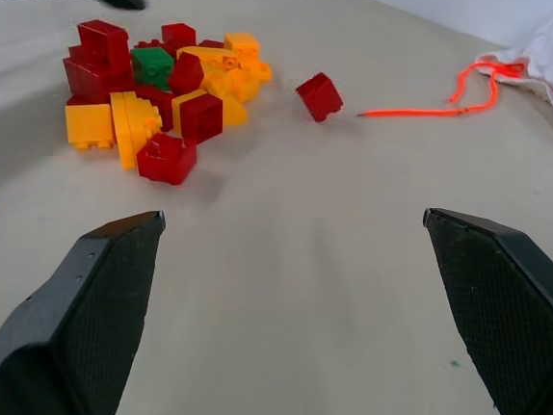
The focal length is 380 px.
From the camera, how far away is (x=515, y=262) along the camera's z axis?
67mm

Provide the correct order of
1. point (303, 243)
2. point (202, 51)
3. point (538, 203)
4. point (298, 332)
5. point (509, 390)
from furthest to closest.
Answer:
point (202, 51) > point (538, 203) > point (303, 243) > point (298, 332) > point (509, 390)

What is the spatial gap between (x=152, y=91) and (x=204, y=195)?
0.111m

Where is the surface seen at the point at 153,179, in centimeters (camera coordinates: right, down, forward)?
(-8.6, -2.0, 26.8)

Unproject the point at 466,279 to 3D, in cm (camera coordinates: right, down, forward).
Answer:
(4.1, 1.6, 8.3)

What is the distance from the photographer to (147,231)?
92 millimetres

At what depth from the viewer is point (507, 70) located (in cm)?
48.6

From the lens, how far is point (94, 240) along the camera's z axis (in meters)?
0.075

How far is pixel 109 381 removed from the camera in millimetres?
69

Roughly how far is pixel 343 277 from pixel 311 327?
3.9cm

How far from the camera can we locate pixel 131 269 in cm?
8.0

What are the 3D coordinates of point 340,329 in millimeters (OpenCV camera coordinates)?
(33, 62, 194)

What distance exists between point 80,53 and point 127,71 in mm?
47

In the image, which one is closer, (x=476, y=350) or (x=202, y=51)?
(x=476, y=350)

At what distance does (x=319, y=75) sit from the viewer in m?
0.349

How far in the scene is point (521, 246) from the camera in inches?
2.78

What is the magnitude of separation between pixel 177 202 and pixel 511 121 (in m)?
0.364

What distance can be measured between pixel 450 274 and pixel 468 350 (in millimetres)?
17

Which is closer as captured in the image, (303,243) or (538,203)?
(303,243)

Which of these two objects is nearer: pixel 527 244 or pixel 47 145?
pixel 527 244

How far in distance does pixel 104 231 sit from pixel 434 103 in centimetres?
41.7

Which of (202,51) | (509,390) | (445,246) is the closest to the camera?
(509,390)

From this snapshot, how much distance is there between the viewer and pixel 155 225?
0.097 metres
